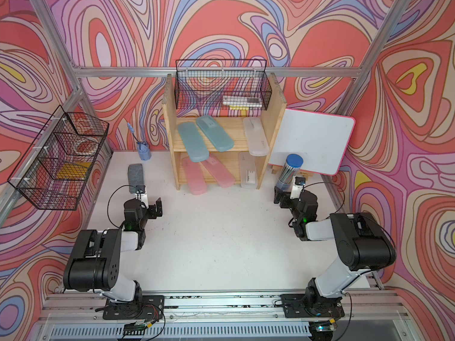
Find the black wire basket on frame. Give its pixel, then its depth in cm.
(52, 175), 75.1 cm
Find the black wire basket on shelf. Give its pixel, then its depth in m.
(222, 84), 0.982 m
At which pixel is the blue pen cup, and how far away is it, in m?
(145, 153), 1.144 m
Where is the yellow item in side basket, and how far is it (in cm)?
(78, 170), 72.6 cm
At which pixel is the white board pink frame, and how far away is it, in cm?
(321, 139), 103.9 cm
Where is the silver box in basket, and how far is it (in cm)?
(233, 100), 82.4 cm
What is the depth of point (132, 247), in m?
0.658
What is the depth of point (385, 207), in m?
0.806
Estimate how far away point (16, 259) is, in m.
0.653
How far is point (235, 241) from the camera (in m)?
0.902
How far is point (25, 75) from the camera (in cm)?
69.0
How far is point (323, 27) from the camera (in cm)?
81.2
